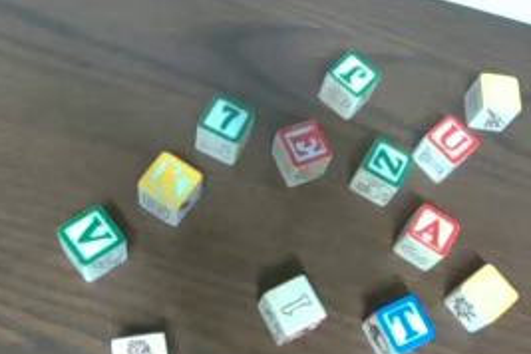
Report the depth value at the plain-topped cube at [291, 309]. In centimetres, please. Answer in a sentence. The distance from the camera to the plain-topped cube at [291, 309] is 39.5 cm.
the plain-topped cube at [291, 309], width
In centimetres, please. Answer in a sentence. The plain-topped cube at [291, 309] is roughly 3.6 cm across.
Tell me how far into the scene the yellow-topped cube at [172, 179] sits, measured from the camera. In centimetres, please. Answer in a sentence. In this image, the depth of the yellow-topped cube at [172, 179] is roughly 41.0 cm.
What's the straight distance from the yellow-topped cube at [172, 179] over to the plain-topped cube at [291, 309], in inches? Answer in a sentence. The vector from the yellow-topped cube at [172, 179] to the plain-topped cube at [291, 309] has a length of 4.4 in.
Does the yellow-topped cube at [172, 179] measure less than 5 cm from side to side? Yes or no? Yes
